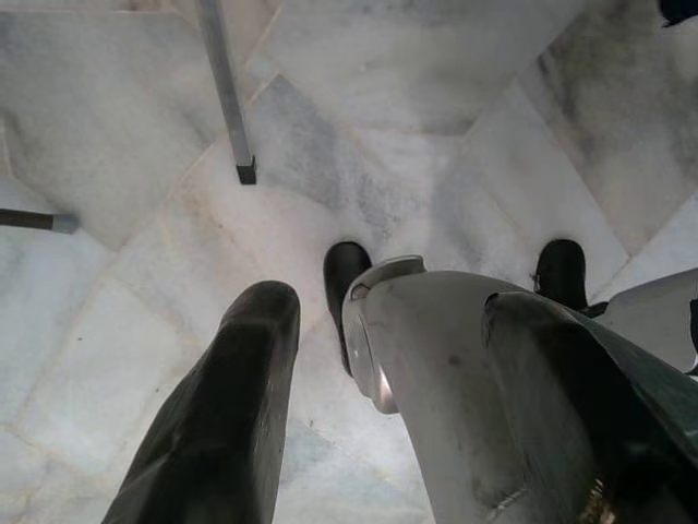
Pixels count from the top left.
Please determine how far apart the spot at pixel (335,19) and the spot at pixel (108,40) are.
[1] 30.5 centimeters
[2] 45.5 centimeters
1
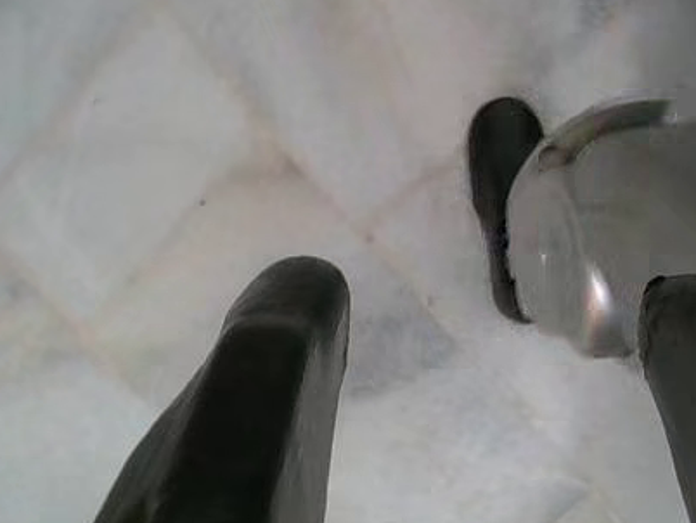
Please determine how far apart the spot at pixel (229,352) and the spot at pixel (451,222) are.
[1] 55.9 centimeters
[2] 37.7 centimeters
1
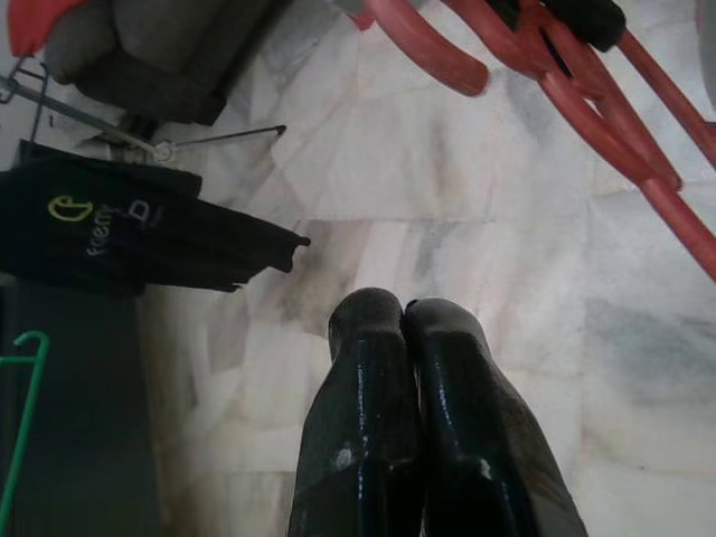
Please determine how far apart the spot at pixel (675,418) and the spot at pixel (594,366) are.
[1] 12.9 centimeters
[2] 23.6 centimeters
1
